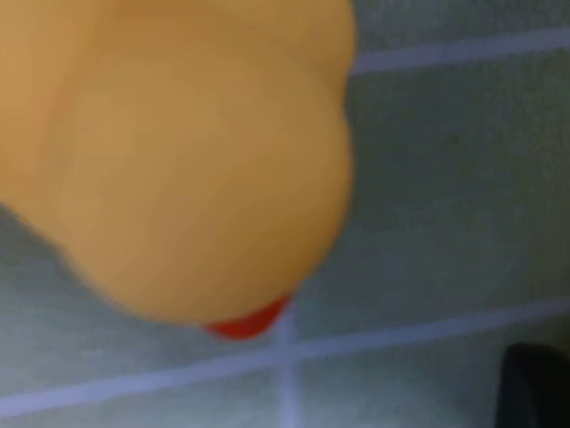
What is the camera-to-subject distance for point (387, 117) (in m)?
0.11

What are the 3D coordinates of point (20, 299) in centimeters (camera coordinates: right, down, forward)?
(-3.8, 1.2, 11.3)

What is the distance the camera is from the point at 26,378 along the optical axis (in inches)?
4.42

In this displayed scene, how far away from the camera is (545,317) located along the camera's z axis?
126 millimetres

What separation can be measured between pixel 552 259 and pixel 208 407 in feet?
0.19

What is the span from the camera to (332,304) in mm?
119

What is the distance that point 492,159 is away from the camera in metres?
0.12

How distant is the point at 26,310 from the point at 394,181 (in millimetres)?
56

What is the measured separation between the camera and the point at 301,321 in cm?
11.8

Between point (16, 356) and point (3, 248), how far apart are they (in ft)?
0.05

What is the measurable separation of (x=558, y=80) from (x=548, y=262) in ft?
0.09

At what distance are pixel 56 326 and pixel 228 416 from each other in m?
0.03

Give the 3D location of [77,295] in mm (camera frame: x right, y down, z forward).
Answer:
(-30, 12, 114)

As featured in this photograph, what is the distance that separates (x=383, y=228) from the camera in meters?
0.12

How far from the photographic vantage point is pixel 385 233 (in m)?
0.12

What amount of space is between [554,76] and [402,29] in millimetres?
25

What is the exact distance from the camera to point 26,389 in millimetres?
113

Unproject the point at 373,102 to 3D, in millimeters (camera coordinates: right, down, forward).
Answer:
(13, -16, 114)
